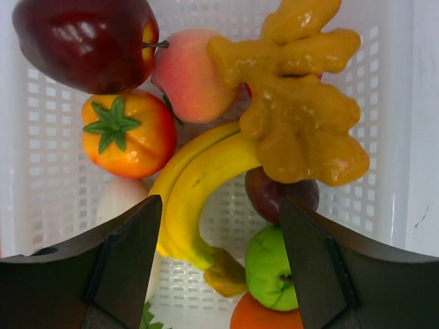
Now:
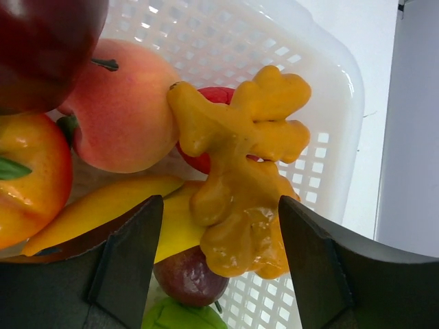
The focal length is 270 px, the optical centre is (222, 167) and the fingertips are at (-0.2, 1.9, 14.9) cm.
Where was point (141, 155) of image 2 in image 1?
[203, 100]
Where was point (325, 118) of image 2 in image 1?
[371, 12]
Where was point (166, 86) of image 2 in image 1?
[205, 44]
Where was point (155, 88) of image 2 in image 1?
[198, 49]
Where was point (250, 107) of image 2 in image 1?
[270, 32]
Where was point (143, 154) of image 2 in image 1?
[204, 99]
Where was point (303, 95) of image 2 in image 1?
[332, 2]
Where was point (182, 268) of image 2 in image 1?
[265, 189]
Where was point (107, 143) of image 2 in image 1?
[179, 97]
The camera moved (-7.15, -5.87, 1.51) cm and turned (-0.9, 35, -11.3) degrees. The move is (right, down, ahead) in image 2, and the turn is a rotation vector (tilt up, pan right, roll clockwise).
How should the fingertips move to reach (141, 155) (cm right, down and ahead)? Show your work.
Same point in image 1: (203, 100)
Lens distortion: small
With the camera's turn undone = (203, 100) rotated by (0.9, -35, 11.3) degrees = (25, 55)
Parallax in x = 25 - 141 = -116 px
Pixels from centre = 25 - 222 = -197 px
Depth = (focal length * move right - pixels from centre * move ahead) / parallax = (270 * (-7.15) - (-197) * 1.51) / (-116) = (-1930.5 - (-297.47)) / (-116) = -1633.03 / (-116) = 14.1 cm
Right of the camera = (x - centre x) * depth / focal length = (141 - 222) * 14.1 / 270 = -4.2 cm
Down from the camera = (y - centre y) * depth / focal length = (155 - 167) * 14.1 / 270 = -0.6 cm
From the fingertips = (right, down, depth) - fingertips = (-4.2, -0.6, 14.1) - (-0.2, 1.9, 14.9) = (-4.0, -2.5, -0.8) cm
Between the fingers? no
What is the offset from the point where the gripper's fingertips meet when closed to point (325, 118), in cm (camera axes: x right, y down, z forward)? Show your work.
Same point in image 1: (371, 12)
Lens distortion: small
With the camera's turn undone = (371, 12) rotated by (0.9, -35, 11.3) degrees = (218, 42)
Parallax in x = 218 - 325 = -107 px
Pixels from centre = 218 - 222 = -4 px
Depth = (focal length * move right - pixels from centre * move ahead) / parallax = (270 * (-7.15) - (-4) * 1.51) / (-107) = (-1930.5 - (-6.04)) / (-107) = -1924.46 / (-107) = 18.0 cm
Right of the camera = (x - centre x) * depth / focal length = (325 - 222) * 18.0 / 270 = 6.9 cm
Down from the camera = (y - centre y) * depth / focal length = (118 - 167) * 18.0 / 270 = -3.3 cm
From the fingertips = (right, down, depth) - fingertips = (6.9, -3.3, 18.0) - (-0.2, 1.9, 14.9) = (7.1, -5.2, 3.1) cm
Between the fingers? no
